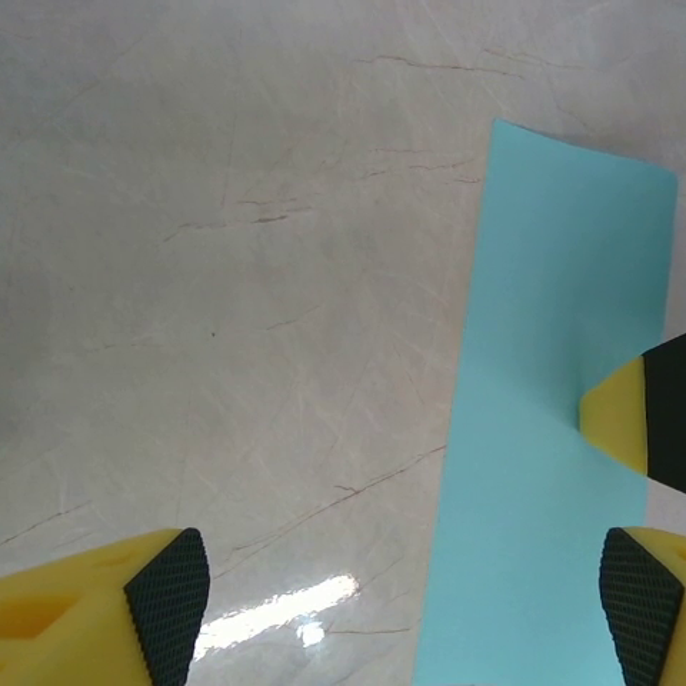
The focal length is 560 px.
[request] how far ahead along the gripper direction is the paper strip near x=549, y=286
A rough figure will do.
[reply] about 13 cm
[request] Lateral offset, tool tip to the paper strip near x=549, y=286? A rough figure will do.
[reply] 6 cm right
